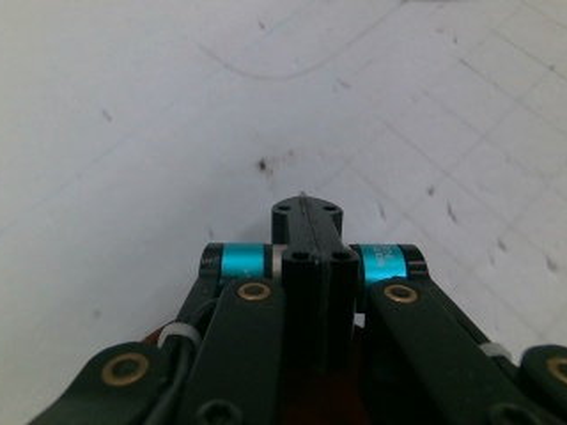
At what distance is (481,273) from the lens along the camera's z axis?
0.112m

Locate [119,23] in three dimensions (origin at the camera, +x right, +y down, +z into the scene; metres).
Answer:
(-0.063, -0.072, 0.143)

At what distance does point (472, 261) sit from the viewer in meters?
0.113

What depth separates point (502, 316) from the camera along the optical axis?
0.108 metres

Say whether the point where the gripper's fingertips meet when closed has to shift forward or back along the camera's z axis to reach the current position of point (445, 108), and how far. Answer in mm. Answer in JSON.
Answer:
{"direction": "forward", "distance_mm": 18}

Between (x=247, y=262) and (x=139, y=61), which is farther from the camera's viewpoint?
(x=139, y=61)

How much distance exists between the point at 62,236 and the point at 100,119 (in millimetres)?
42

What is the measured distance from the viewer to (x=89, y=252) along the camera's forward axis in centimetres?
11.2

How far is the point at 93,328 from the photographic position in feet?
0.342

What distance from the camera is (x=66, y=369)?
0.329 feet

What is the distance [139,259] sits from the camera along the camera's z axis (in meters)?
0.111

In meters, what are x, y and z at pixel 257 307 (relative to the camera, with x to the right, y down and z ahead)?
(-0.004, 0.016, 0.064)

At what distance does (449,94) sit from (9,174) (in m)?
0.149

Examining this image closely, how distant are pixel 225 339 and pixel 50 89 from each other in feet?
0.406

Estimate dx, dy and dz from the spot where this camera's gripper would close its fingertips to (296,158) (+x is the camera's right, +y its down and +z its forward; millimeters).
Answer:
(0, -25, 10)

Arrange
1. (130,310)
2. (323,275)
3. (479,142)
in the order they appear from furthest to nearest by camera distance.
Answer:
(479,142), (130,310), (323,275)

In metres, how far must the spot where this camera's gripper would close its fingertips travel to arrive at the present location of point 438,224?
0.042

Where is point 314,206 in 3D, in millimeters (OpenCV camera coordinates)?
(7, -1, 95)

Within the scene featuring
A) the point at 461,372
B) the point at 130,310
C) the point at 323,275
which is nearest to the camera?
the point at 461,372

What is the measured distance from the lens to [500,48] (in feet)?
0.463

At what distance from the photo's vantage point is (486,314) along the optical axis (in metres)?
0.108

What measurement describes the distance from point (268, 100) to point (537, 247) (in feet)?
0.311

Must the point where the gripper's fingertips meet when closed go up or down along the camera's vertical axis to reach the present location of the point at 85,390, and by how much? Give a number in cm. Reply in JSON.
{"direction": "down", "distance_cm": 1.6}

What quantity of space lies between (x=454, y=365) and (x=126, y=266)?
9.0 cm

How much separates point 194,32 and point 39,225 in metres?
0.087

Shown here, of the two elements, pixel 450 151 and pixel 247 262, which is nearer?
pixel 247 262

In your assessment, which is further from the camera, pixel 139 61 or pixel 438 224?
pixel 139 61
